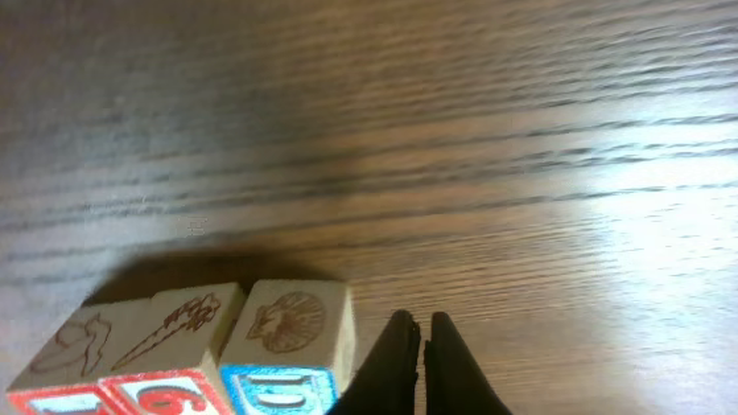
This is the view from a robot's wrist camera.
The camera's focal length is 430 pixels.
- how much do we translate the arm in the plane at right angles to the fingers to target the blue-printed block seen at (292, 390)
A) 3.4 centimeters right, 2.9 centimeters down B) 3.4 centimeters left, 2.9 centimeters up C) 3.4 centimeters right, 2.9 centimeters up D) 3.4 centimeters left, 2.9 centimeters down
- D
- Before grasping the half-hidden block seen at (163, 381), does the gripper need to go left?
A) No B) Yes
- B
- Tell me the horizontal and vertical moves to align the end effector with the cube seen at (288, 354).
A) 3.4 centimeters right, 1.9 centimeters down B) 3.4 centimeters left, 1.9 centimeters down
- B
- How far ahead, along the approach direction, is the cube seen at (288, 354) from the gripper fingers?
- 1.1 centimeters.
- Tell me how far into the scene the blue-printed block seen at (292, 390) sits, measured from the camera.
A) 5.8 centimeters B) 2.9 centimeters C) 1.5 centimeters D) 11.4 centimeters
- D
